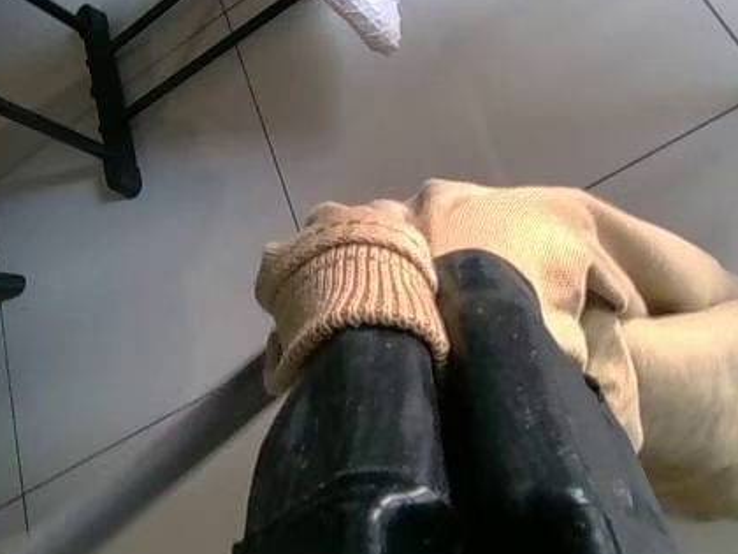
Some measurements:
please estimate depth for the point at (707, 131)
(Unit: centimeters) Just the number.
70.2
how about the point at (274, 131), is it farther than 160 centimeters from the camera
no
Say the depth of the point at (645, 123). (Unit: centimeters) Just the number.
72.4
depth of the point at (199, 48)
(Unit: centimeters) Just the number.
105.7
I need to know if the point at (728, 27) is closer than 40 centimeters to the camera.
no
